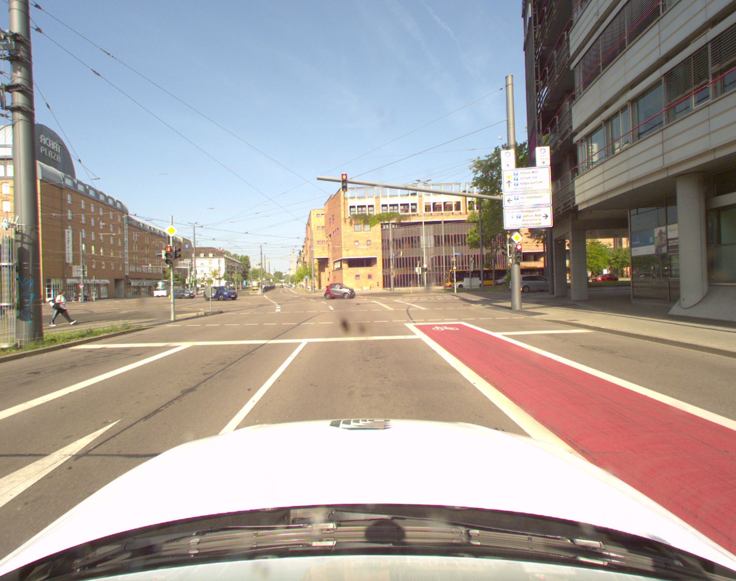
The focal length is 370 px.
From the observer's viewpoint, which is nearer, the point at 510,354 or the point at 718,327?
the point at 510,354

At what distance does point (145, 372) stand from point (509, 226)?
53.9 ft

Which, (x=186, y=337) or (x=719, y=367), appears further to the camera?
(x=186, y=337)

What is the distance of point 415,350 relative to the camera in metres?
8.08

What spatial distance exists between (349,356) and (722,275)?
11364mm

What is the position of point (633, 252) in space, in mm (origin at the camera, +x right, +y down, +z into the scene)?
(11618, -1682, 16616)

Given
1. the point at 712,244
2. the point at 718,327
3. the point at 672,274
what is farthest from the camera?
the point at 672,274

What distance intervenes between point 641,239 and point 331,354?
50.1 ft

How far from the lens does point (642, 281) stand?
53.1ft

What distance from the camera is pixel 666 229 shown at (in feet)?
47.2

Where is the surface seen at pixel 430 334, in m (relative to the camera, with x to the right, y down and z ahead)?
(1.72, 1.20, 10.42)

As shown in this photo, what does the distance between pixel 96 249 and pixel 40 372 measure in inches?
3261

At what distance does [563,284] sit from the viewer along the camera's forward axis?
25.6 meters

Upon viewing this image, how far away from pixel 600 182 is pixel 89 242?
8407 cm

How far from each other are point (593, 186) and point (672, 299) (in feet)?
16.7

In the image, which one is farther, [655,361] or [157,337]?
[157,337]

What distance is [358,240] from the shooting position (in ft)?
237

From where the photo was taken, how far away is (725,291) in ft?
34.6

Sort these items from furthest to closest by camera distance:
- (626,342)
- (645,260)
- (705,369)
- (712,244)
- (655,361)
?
(645,260) > (712,244) > (626,342) > (655,361) > (705,369)

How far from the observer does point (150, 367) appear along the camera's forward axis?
6.53 m

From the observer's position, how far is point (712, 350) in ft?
24.6

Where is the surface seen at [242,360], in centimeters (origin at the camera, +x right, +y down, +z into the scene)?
(-248, 135, 722)

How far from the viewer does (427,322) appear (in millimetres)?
13657
